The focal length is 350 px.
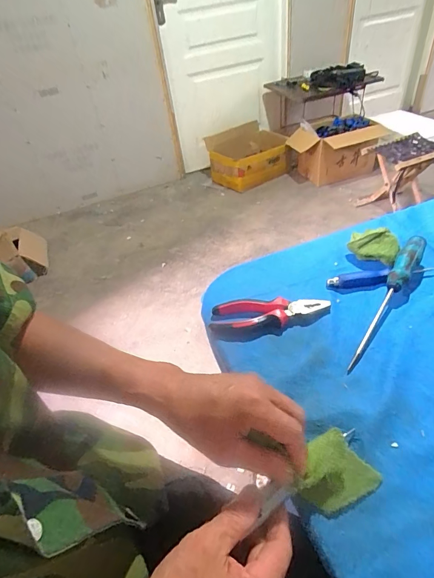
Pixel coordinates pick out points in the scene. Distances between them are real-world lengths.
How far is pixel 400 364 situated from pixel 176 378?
0.267m

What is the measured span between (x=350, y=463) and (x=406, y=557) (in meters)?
0.077

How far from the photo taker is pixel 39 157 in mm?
2068

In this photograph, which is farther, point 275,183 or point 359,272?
point 275,183

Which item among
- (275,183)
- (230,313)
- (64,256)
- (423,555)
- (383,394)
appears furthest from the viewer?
(275,183)

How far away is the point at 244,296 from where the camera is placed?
0.520m

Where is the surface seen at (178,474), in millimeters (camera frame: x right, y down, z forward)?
(-45, 217, 411)

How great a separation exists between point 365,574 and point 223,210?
74.15 inches

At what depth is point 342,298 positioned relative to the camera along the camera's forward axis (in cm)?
50.2

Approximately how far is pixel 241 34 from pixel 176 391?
244.5 cm

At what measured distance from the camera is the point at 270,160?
85.00 inches

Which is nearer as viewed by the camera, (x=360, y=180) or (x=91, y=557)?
(x=91, y=557)

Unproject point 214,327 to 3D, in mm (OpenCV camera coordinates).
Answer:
(-3, 53, 479)

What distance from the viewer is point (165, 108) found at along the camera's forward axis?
2.008m

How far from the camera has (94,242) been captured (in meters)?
1.906

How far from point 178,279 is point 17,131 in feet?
4.339

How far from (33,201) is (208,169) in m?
1.128

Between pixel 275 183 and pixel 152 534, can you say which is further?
pixel 275 183

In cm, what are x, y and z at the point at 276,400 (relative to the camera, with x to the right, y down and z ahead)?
(5.3, 9.8, 30.9)

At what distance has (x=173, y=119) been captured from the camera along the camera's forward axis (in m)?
2.074

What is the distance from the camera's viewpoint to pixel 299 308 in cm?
47.8

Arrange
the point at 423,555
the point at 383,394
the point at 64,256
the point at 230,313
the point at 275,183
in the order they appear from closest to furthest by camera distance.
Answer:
the point at 423,555 → the point at 383,394 → the point at 230,313 → the point at 64,256 → the point at 275,183

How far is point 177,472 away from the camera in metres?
0.412
